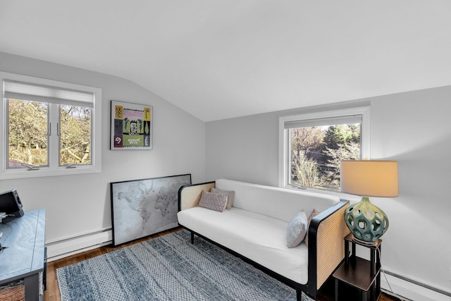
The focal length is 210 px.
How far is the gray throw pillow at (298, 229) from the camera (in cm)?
181.7
